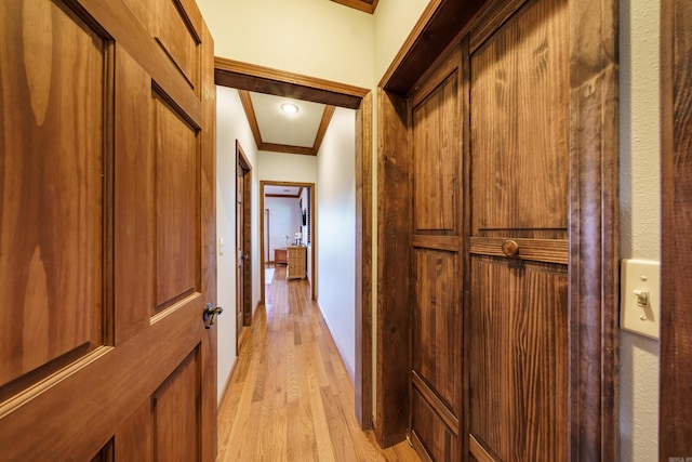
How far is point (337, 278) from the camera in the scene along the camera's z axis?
244 centimetres

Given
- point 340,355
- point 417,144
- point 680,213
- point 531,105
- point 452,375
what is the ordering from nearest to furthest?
point 680,213 < point 531,105 < point 452,375 < point 417,144 < point 340,355

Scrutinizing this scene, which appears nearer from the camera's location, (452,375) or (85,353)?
(85,353)

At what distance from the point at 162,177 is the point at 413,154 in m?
1.11

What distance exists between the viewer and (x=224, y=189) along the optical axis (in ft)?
5.91

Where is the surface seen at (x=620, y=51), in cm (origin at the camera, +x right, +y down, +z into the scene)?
(48, -31, 40)

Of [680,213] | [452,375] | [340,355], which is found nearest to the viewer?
[680,213]

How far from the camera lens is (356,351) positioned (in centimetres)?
147

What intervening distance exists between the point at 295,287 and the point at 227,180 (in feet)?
11.0

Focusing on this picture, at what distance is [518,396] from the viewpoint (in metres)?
0.70

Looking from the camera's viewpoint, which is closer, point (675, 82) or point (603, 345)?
point (675, 82)

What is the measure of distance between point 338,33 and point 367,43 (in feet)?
0.58

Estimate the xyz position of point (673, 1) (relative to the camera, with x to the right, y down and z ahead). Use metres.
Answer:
(0.47, -0.33, 0.33)

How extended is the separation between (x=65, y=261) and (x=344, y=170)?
1.94 m

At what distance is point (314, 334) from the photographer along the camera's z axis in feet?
8.76

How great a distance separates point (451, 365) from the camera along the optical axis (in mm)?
969

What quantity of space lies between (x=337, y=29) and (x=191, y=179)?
1228 mm

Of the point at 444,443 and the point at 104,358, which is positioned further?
the point at 444,443

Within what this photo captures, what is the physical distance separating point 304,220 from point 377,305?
5.29 metres

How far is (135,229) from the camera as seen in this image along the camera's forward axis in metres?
0.55

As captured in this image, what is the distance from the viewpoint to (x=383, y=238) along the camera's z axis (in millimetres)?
1234

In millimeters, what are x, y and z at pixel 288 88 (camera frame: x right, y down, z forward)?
(-320, -789, 1255)

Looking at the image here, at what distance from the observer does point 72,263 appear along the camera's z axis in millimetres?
420
